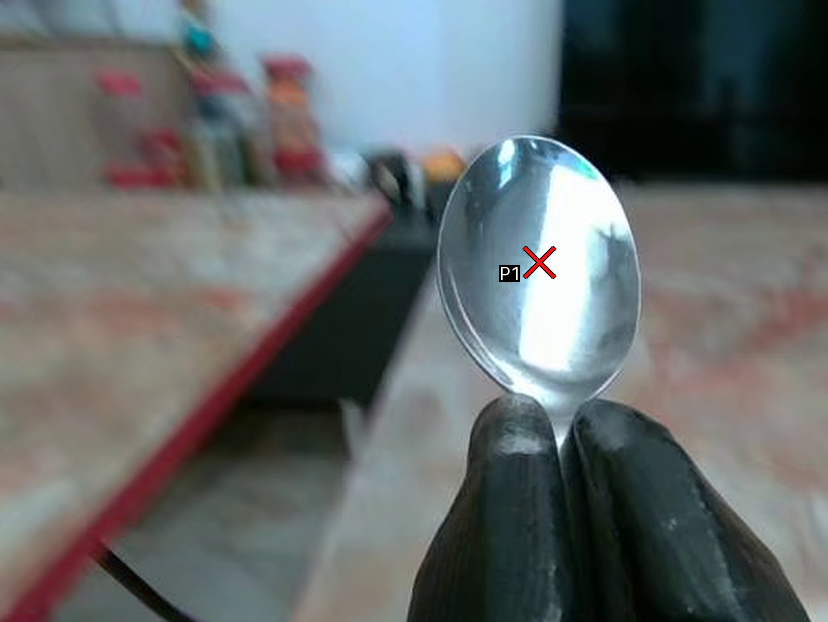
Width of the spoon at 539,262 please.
4.6 cm
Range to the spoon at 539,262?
12.2 cm
